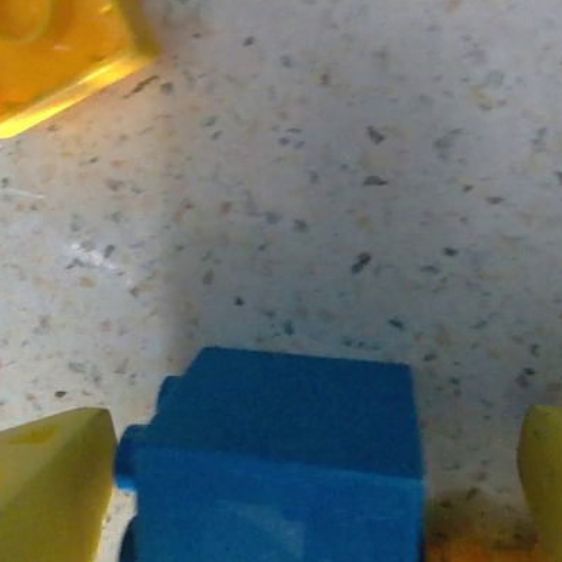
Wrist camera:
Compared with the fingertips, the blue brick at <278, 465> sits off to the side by 0.5 centimetres to the left.
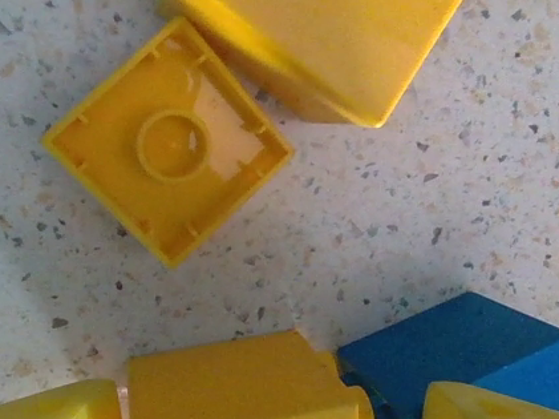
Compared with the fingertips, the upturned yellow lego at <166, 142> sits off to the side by 1.9 centimetres to the left.
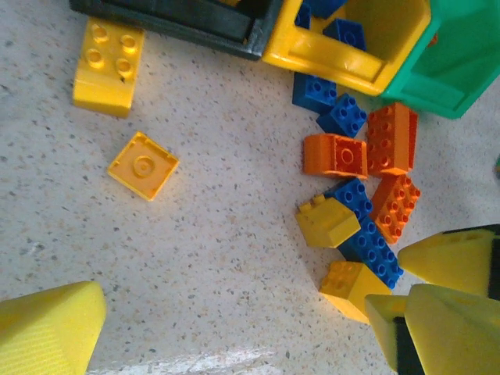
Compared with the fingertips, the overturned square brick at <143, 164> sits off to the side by 6.9 centimetres to the left.
